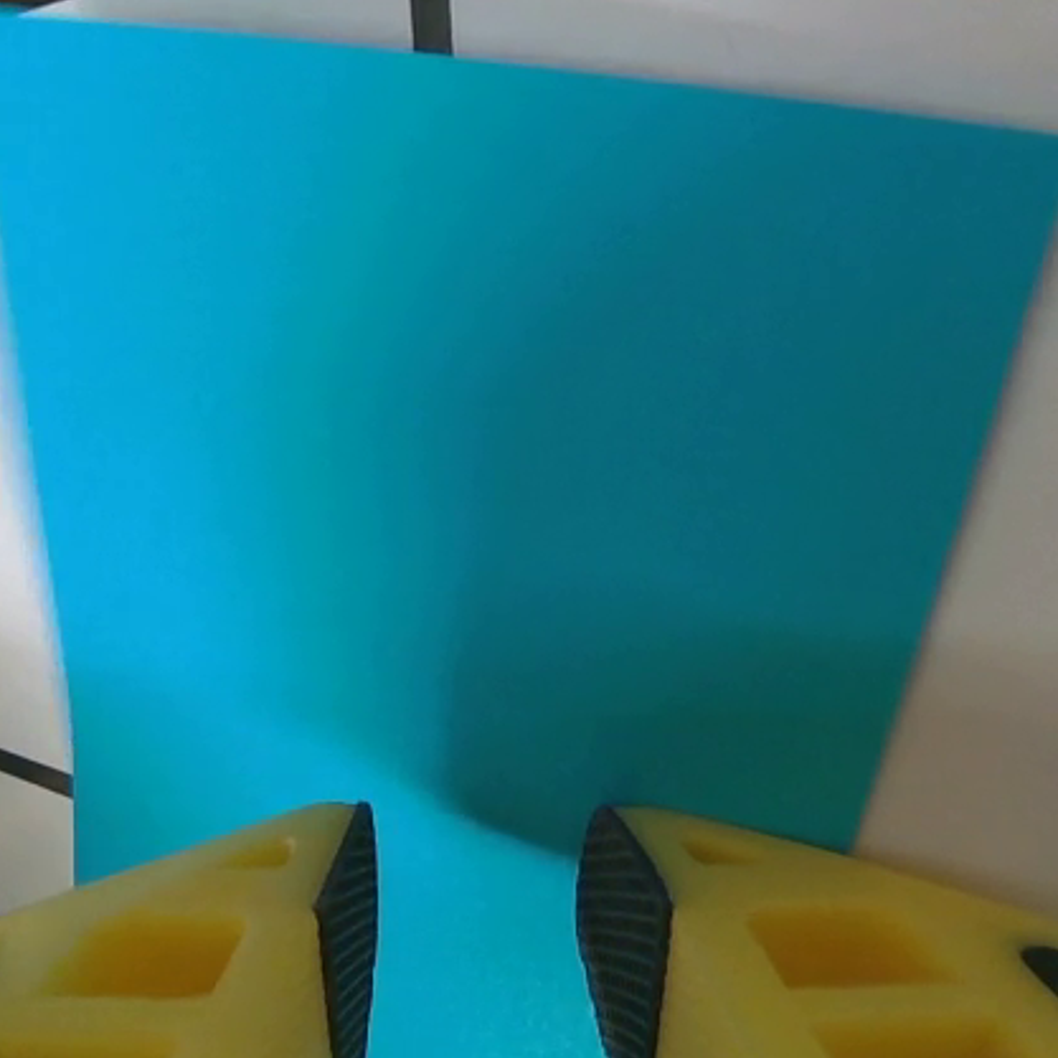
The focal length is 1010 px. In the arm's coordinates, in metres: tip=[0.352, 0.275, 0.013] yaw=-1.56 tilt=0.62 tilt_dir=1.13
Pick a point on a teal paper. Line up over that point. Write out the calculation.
Teal paper: at (511, 424)
Spot straight below the gripper: (511, 836)
Error right in the picture ≈ 0.000 m
Error up in the picture ≈ 0.040 m
Picture right, in the arm's axes = (cos(yaw), sin(yaw)) = (cos(-1.56), sin(-1.56)) = (0.011, -1.000)
Picture up, in the arm's axes = (-sin(yaw), cos(yaw)) = (1.000, 0.011)
Move = error right * picture right + error up * picture up = 0.000 * (0.011, -1.000) + 0.040 * (1.000, 0.011) = (0.040, 0.000) m
Goal = tip + move = (0.352, 0.275) + (0.040, 0.000) = (0.392, 0.275) m
Length of the move = sqrt(0.040^2 + 0.000^2) = 0.040 m
Already lined up (within 0.02 m)? 0.040 >= 0.02, so no
